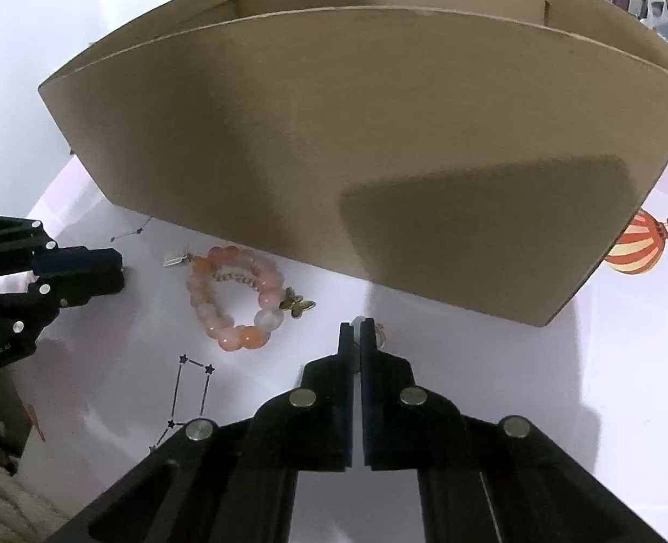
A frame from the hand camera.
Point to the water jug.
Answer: The camera can't see the water jug from here.
Given 20 centimeters, is the butterfly charm nearer the camera than that? (Y/N)
Answer: Y.
Guess how far the spot at pixel (267, 298) is from the lens. A rough figure will do.
Answer: About 14 centimeters.
Which has more distance from the camera: the spot at pixel (538, 371) or the box at (358, 138)?
Answer: The spot at pixel (538, 371).
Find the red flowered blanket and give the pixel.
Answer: No red flowered blanket in view, so I can't say.
